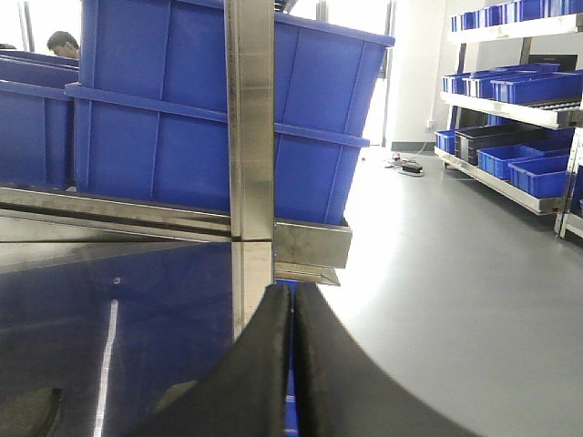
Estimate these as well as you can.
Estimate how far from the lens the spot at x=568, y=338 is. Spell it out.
one hundred ninety-nine centimetres
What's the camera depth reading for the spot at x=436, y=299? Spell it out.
two hundred twenty-eight centimetres
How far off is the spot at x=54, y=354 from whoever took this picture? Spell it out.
forty centimetres
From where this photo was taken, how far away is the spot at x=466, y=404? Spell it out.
one hundred sixty centimetres
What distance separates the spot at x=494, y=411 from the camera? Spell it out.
one hundred fifty-seven centimetres
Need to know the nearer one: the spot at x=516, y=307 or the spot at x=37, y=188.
the spot at x=37, y=188
